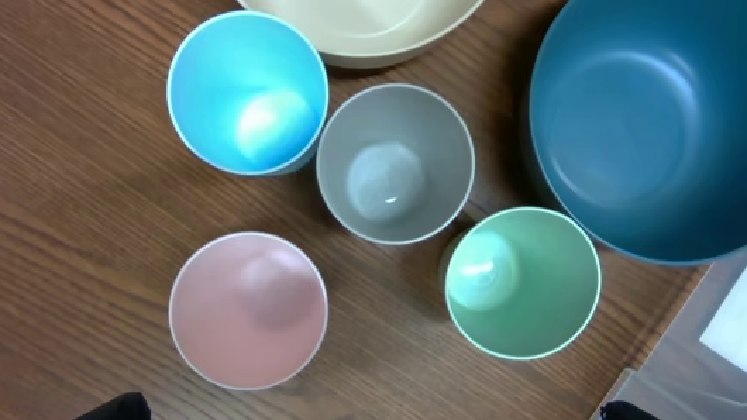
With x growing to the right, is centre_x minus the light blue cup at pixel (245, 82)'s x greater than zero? Yes.
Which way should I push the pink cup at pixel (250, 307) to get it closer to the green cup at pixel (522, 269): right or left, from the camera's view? Right.
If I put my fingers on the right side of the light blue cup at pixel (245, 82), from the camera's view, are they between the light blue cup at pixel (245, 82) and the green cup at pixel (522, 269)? Yes.
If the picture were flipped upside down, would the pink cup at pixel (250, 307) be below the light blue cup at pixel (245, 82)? No.
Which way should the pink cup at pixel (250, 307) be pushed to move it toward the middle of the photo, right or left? Right.
